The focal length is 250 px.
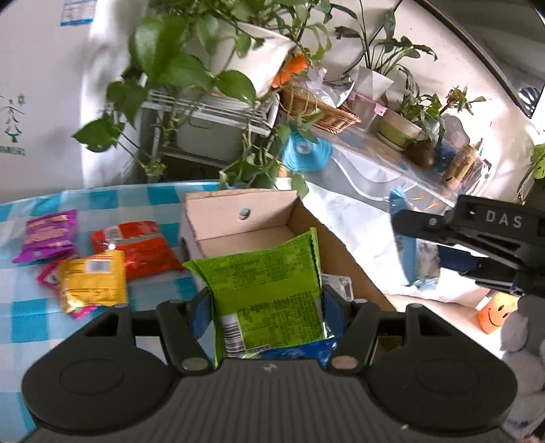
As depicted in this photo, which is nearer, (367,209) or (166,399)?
(166,399)

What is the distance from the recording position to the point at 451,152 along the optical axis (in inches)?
26.10

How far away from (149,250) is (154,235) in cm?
3.0

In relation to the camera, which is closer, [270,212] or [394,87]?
[270,212]

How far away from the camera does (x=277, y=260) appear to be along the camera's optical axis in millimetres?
130

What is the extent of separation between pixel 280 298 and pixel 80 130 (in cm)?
32.7

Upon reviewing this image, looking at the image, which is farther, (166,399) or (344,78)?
(344,78)

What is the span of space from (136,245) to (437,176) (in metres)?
0.853

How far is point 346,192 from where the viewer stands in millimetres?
543

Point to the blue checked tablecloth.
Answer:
(34, 307)

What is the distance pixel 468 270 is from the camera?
156mm

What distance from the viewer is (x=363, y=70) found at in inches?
22.84

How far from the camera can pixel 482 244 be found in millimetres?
102

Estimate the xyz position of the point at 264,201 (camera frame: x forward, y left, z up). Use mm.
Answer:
(368, 7, 40)

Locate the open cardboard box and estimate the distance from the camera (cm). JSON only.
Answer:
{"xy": [238, 213], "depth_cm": 35.3}

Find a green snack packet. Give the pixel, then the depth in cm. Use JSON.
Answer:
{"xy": [266, 290], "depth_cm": 12.7}

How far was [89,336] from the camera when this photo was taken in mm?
63

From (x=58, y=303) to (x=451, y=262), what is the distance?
0.386 metres

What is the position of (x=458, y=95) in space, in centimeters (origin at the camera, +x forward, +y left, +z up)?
(55.6, -60.5, 42.7)

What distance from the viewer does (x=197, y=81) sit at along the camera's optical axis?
0.891 feet
